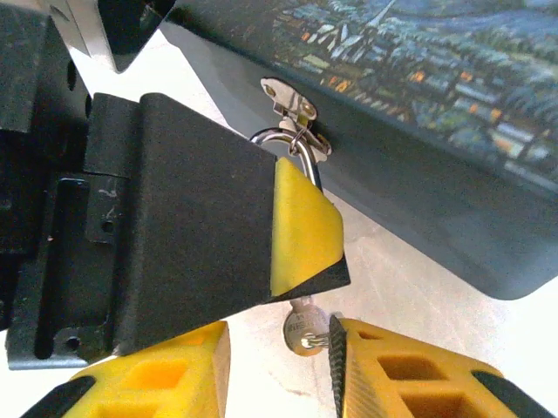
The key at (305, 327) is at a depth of 12.3cm.
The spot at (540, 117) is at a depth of 6.4cm.
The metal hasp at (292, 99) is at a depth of 10.0cm.
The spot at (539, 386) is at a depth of 14.2cm.
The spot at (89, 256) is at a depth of 7.4cm.
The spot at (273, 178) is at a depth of 8.2cm.
